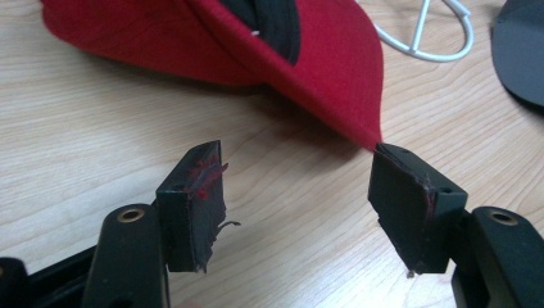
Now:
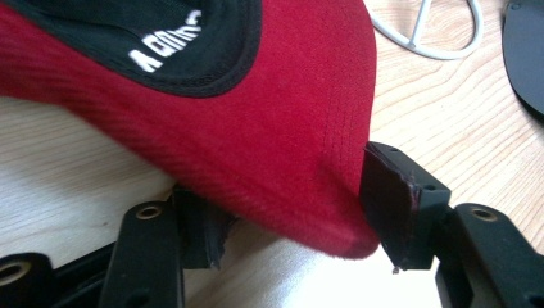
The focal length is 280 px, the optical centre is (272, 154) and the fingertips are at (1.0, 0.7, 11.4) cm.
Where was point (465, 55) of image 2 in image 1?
[458, 58]
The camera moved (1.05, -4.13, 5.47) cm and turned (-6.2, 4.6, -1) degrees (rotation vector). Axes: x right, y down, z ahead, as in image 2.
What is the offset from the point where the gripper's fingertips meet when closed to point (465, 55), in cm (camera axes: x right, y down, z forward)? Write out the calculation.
Same point in image 1: (458, 58)
Lens distortion: small
With the camera's turn undone = (458, 58) rotated by (6.2, -4.6, 1) degrees = (436, 32)
Shift in x = 436 - 465 = -29 px
Pixels from centre = 436 - 272 = 164 px
Depth = (focal length · move right - pixels from centre · move ahead) / shift = (280 · 1.05 - 164 · 5.47) / (-29) = (294 - 897.08) / (-29) = -603.08 / (-29) = 20.8 cm
Right of the camera ≈ 14.5 cm
Down from the camera ≈ -7.4 cm
Offset = (right, down, depth) - fingertips = (14.5, -7.4, 20.8) - (1.0, 0.7, 11.4) = (13.5, -8.1, 9.4) cm
Between the fingers? no
